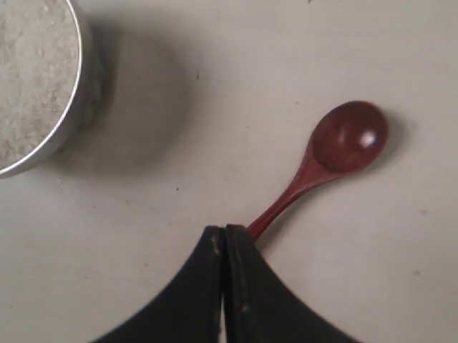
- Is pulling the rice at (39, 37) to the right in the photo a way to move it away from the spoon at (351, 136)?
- no
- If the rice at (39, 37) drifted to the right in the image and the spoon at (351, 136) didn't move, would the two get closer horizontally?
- yes
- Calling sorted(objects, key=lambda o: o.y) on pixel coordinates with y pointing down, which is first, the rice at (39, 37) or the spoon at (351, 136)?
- the rice
